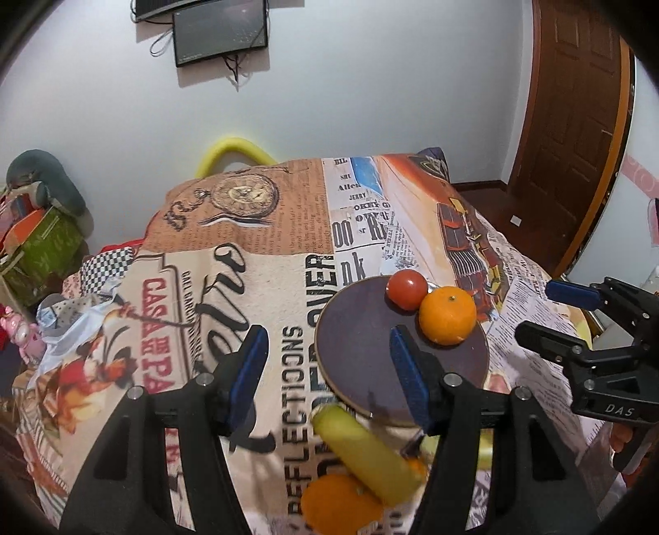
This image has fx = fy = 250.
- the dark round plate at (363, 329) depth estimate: 27 cm
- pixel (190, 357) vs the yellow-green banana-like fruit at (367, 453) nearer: the yellow-green banana-like fruit at (367, 453)
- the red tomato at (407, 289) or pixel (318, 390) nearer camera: pixel (318, 390)
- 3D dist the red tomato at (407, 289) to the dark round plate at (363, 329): 7 cm
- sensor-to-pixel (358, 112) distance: 111 cm
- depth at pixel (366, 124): 118 cm
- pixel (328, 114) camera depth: 108 cm
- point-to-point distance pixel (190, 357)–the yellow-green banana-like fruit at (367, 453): 21 cm
